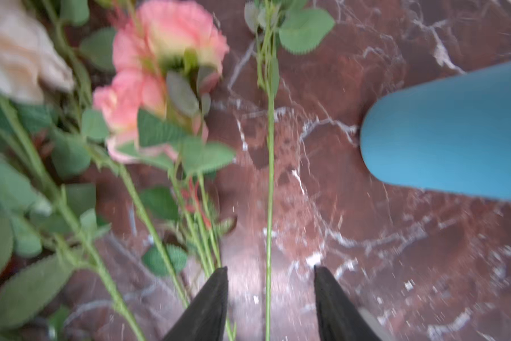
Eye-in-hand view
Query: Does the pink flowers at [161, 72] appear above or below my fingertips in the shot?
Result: above
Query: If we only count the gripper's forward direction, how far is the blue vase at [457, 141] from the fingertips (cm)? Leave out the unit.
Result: 6.5
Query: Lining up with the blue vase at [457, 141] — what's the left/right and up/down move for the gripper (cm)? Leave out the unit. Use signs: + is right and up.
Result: +13.0, +4.4
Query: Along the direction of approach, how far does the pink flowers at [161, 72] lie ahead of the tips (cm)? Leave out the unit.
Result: 8.4
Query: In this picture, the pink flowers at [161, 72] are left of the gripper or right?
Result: left
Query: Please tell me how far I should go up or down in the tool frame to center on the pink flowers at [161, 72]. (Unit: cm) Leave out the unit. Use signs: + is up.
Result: +8.4
